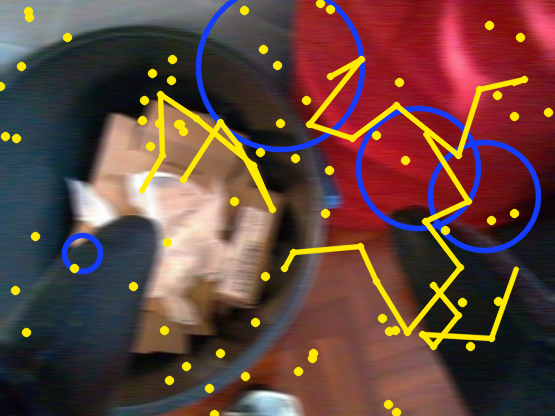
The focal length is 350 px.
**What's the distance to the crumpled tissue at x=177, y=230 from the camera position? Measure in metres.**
0.383 meters

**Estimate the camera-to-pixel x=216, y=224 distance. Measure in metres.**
0.395 meters

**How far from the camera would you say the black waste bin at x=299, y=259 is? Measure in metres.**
0.267 meters

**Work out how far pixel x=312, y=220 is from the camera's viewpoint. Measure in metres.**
0.257 meters

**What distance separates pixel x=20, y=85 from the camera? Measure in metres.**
0.283 meters

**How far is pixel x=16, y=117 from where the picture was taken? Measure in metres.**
0.297 meters

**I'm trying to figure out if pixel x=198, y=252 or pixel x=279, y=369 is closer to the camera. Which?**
pixel x=198, y=252

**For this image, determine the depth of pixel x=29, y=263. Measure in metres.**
0.330 meters

